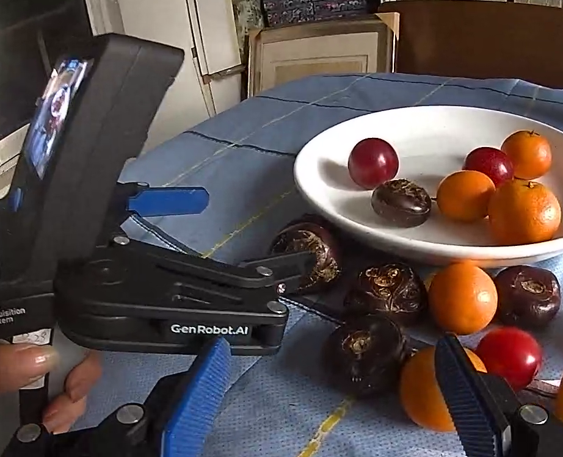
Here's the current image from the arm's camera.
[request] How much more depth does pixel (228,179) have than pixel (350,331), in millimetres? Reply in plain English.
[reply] It's 224 millimetres deeper.
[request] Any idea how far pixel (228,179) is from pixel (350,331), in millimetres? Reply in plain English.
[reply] approx 261 millimetres
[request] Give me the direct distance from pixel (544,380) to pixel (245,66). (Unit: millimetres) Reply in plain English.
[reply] 1647 millimetres or so.
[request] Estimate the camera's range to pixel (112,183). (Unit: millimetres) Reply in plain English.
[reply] Its depth is about 113 millimetres.
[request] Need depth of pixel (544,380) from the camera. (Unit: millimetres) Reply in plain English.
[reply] Looks like 136 millimetres.
